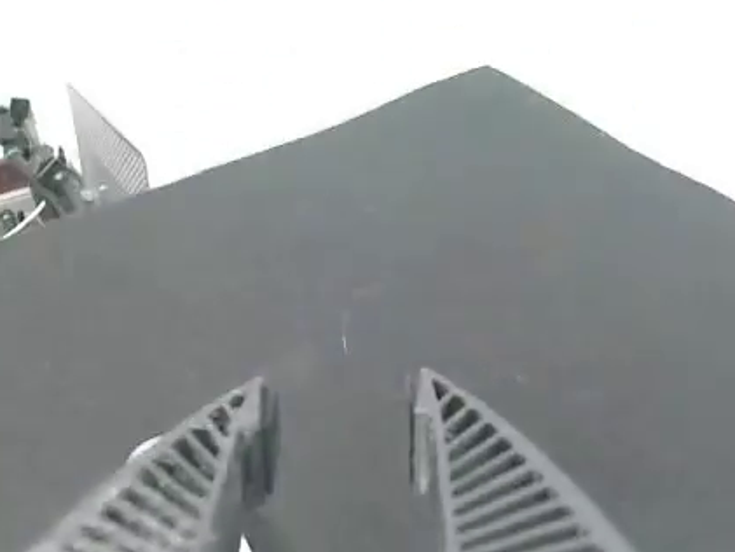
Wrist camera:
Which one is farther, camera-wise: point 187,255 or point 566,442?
When point 187,255 and point 566,442 are compared by camera distance, the farther is point 187,255.
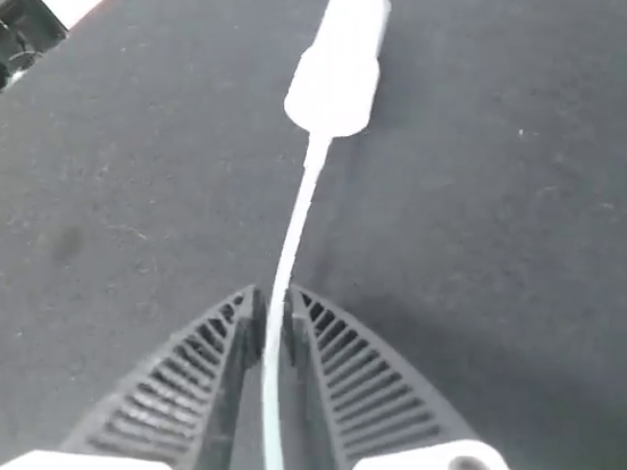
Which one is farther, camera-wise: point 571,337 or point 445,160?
When point 571,337 and point 445,160 are compared by camera distance, the farther is point 445,160.
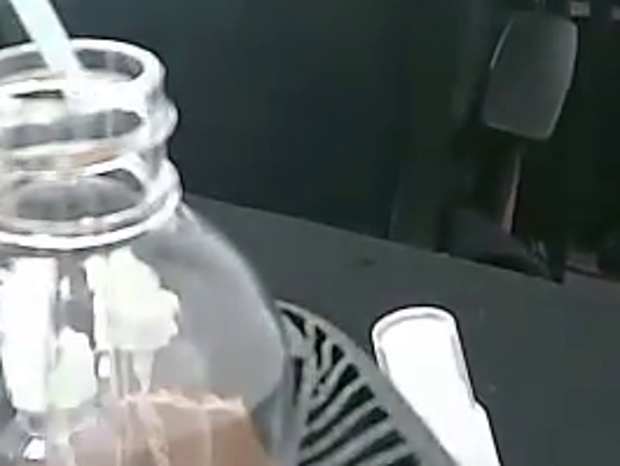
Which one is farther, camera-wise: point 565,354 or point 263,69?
When point 565,354 and point 263,69 are compared by camera distance, the farther is point 263,69.
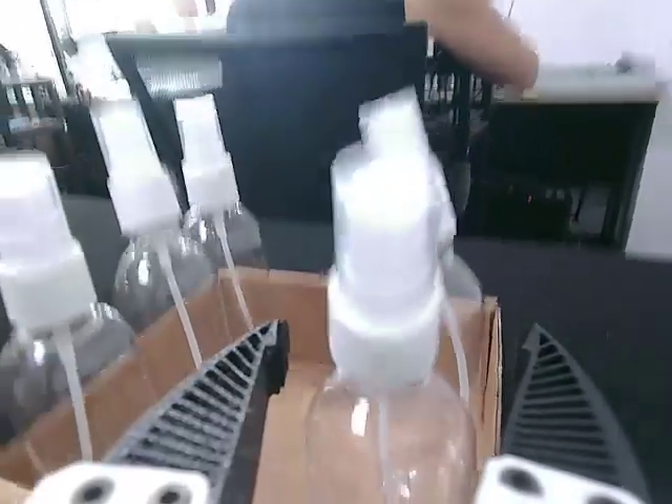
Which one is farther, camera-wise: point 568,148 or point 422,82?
When point 568,148 and point 422,82 are compared by camera distance, the farther is point 568,148.
